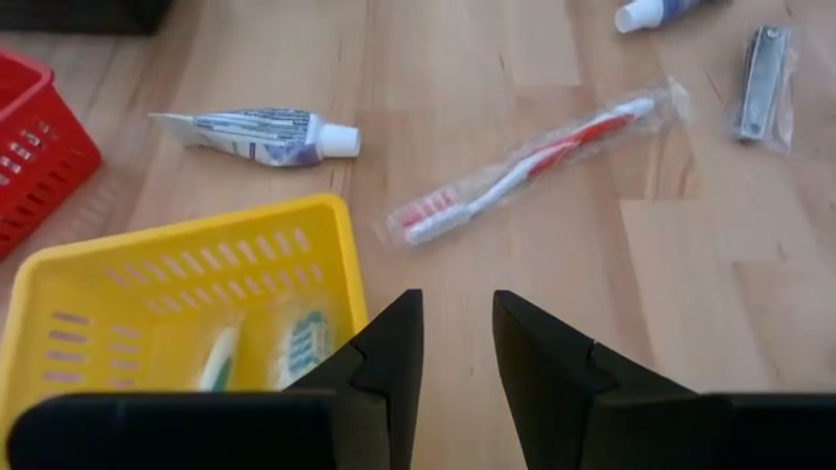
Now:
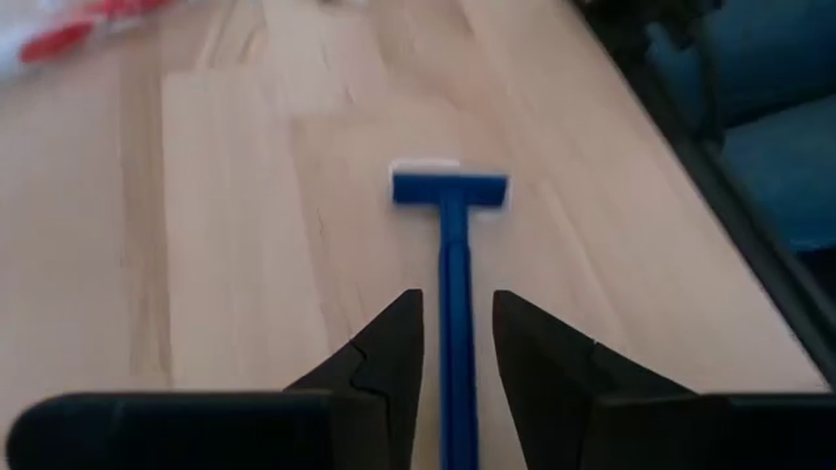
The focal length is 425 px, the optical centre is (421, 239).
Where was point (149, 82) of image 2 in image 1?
[611, 204]
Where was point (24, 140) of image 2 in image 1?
[530, 240]
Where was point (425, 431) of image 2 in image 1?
out of view
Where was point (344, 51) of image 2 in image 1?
[767, 200]
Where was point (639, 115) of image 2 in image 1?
out of view
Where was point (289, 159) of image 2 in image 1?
[738, 300]
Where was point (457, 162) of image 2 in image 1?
out of view
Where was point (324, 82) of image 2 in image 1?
[755, 230]
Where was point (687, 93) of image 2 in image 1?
out of view
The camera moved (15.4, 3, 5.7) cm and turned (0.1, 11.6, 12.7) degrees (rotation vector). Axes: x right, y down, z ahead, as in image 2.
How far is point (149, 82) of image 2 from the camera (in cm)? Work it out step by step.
Same point in image 1: (611, 204)
Lens distortion: small
Without the rotation = (611, 204) rotated by (-0.1, -11.6, -12.7) degrees = (505, 178)
Disparity in x = 505 - 149 = 356 px
Pixels from centre = 505 - 421 = 84 px
Depth = (focal length * move right - pixels from centre * move ahead) / disparity = (425 * 15.4 - 84 * 5.7) / 356 = (6545 - 478.8) / 356 = 6066.2 / 356 = 17.0 cm
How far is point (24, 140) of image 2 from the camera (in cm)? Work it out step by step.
Same point in image 1: (530, 240)
Lens distortion: small
Without the rotation = (530, 240) rotated by (-0.1, -11.6, -12.7) degrees = (440, 227)
Disparity in x = 440 - 24 = 416 px
Pixels from centre = 440 - 421 = 19 px
Depth = (focal length * move right - pixels from centre * move ahead) / disparity = (425 * 15.4 - 19 * 5.7) / 416 = (6545 - 108.3) / 416 = 6436.7 / 416 = 15.5 cm
